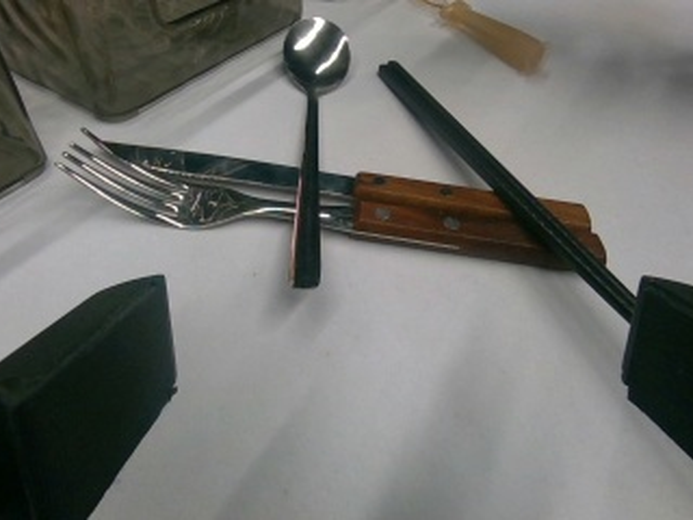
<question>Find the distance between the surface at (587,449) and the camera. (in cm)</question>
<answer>About 13.8 cm from the camera.</answer>
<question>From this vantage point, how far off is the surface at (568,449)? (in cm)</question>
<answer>Somewhere near 13.8 cm.</answer>
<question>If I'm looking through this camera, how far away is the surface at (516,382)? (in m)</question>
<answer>The surface at (516,382) sits about 0.150 m away.</answer>
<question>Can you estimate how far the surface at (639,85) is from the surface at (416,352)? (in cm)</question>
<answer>Around 25.8 cm.</answer>
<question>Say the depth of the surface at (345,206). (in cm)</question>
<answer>I'd say 18.4 cm.</answer>
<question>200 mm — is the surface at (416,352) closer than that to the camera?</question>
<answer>yep</answer>
